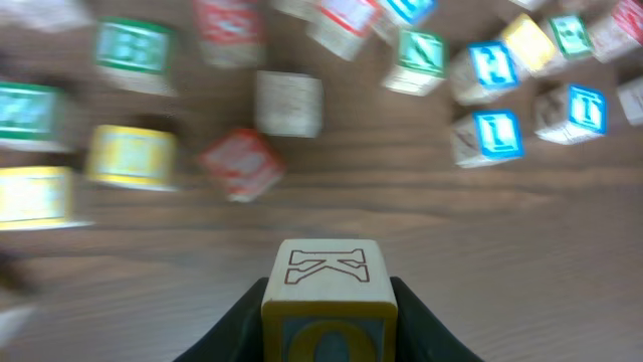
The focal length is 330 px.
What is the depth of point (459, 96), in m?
0.243
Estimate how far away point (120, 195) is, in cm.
19.5
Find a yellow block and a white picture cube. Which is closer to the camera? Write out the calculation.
Yellow block: pixel (133, 151), depth ≈ 17.1 cm
White picture cube: pixel (573, 107), depth ≈ 23.1 cm
Comparison: 17.1 < 23.1
Closer to the camera: yellow block
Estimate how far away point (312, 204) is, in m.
0.216
